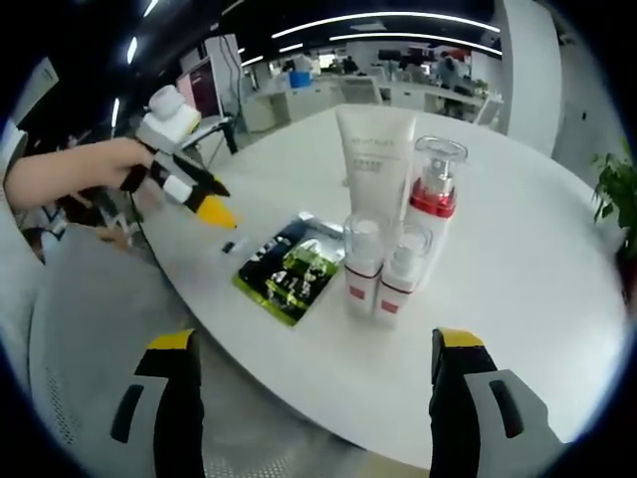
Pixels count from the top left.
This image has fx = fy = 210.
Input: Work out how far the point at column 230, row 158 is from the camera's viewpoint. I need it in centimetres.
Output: The point at column 230, row 158 sits about 63.9 centimetres away.
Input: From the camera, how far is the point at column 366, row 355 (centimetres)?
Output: Roughly 18.3 centimetres.
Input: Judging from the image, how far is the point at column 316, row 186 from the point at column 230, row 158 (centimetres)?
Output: ~40.7 centimetres
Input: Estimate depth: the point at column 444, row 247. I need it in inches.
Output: Around 10.1 inches.
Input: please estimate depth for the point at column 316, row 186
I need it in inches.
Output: The point at column 316, row 186 sits about 16.1 inches away.
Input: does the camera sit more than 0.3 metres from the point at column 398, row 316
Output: No
